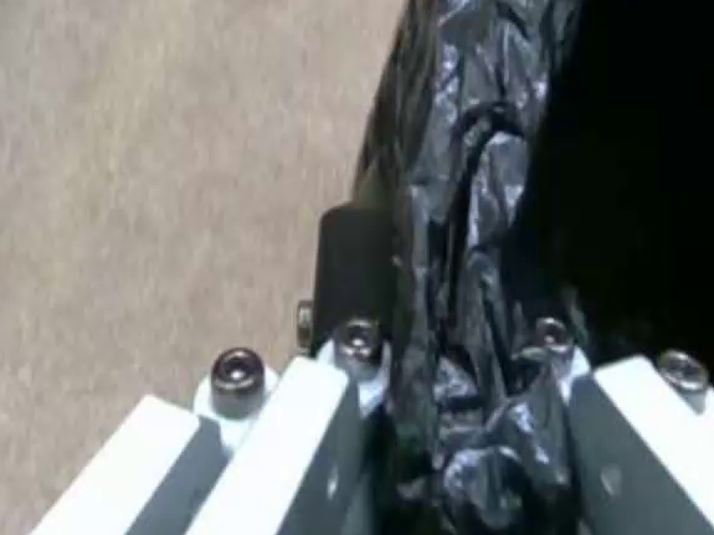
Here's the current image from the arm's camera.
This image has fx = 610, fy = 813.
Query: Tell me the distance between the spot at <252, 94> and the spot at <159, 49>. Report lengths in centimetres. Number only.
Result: 6.7
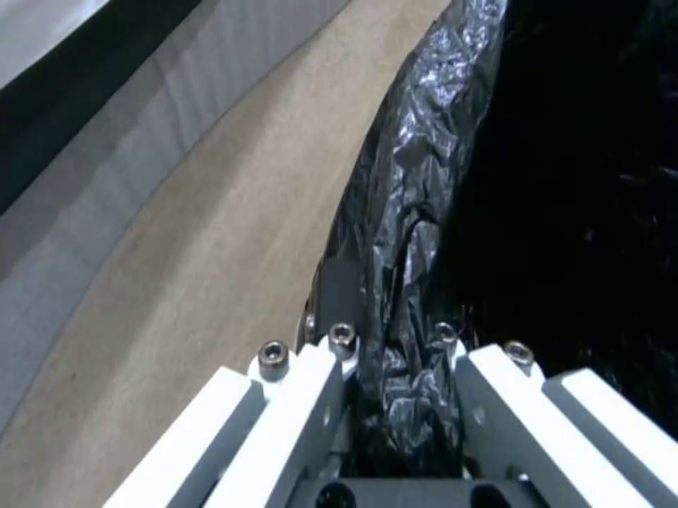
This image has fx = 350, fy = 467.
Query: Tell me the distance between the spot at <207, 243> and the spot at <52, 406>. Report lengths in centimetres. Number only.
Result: 23.9
